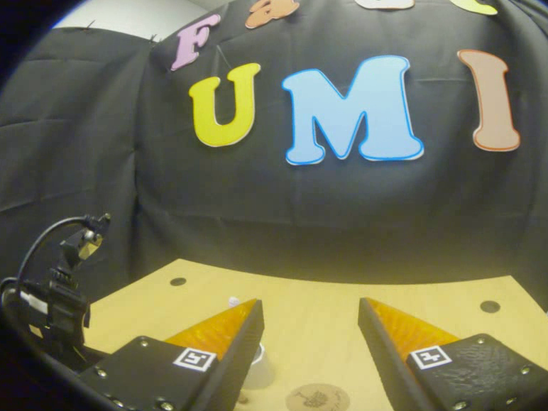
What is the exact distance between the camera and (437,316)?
32.9 cm

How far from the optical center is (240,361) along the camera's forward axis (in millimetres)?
83

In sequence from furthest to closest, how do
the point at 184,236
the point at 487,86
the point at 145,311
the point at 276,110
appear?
the point at 184,236, the point at 276,110, the point at 145,311, the point at 487,86

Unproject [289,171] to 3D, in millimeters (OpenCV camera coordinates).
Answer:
(42, -105, 611)

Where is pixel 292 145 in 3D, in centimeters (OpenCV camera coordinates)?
(4.7, -18.5, 59.4)

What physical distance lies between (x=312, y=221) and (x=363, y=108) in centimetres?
34.9

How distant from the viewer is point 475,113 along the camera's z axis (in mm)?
304

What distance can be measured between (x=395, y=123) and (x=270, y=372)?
60.8 centimetres

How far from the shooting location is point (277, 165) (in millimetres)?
630

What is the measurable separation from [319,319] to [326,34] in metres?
0.843

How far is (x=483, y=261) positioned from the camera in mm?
374

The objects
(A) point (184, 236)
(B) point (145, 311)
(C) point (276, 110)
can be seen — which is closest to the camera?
(B) point (145, 311)

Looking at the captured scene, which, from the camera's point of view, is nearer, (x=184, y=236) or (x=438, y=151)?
(x=438, y=151)

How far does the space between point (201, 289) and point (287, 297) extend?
25.4cm

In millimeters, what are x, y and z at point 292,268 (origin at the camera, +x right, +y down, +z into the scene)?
(50, 217, 662)

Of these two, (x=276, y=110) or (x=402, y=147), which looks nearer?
(x=402, y=147)

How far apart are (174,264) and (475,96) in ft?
3.576

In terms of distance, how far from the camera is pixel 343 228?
550mm

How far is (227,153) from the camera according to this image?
71.1 centimetres

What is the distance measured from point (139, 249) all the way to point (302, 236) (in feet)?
2.685

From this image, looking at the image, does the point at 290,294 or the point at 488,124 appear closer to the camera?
the point at 488,124

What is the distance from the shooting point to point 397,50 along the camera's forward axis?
1.204ft

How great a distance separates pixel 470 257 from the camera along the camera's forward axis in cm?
39.2
